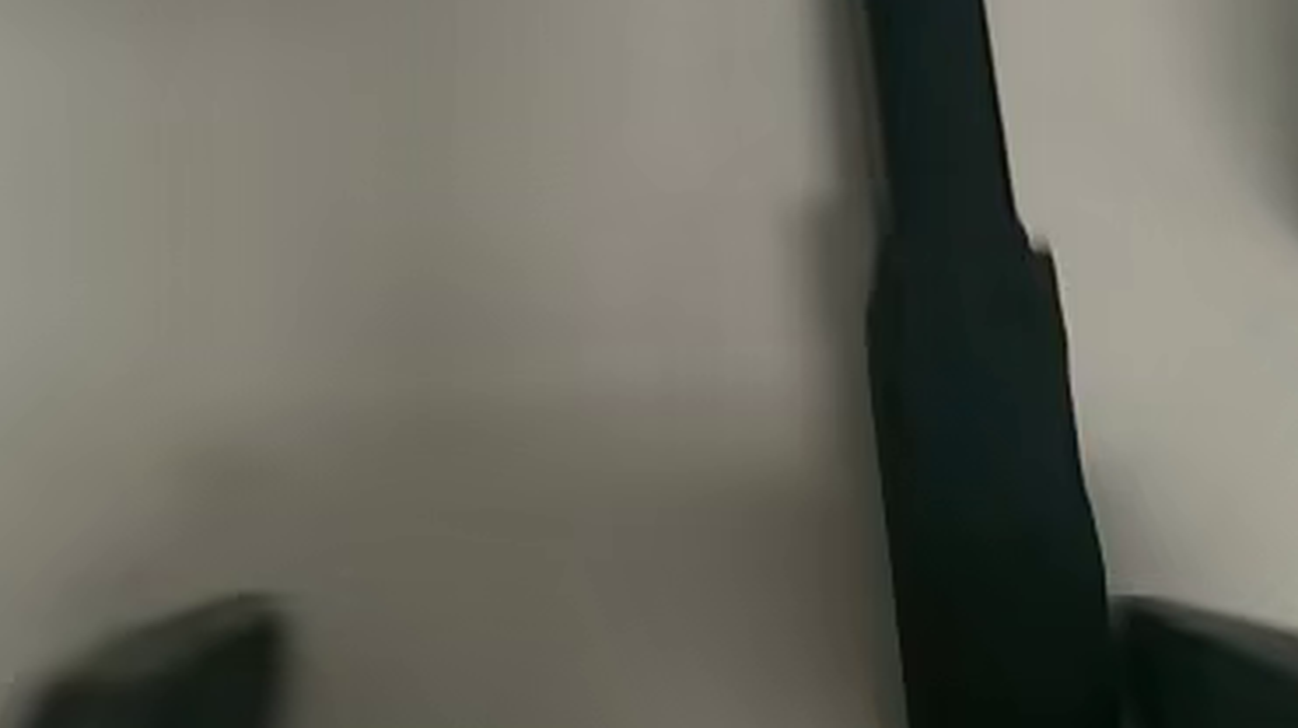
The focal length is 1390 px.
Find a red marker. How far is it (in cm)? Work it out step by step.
Pixel: (988, 523)
Endpoints: (882, 492), (1080, 471)
Size in the image = sqrt((1080 - 882)^2 + (492 - 471)^2) = 199 px
Real size: about 1.4 cm
Distance = focal length * real size / size in the image = 1390 * 1.4 / 199 = 9.8 cm
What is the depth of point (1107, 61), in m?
0.112
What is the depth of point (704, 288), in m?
0.108
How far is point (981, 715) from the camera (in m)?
0.094
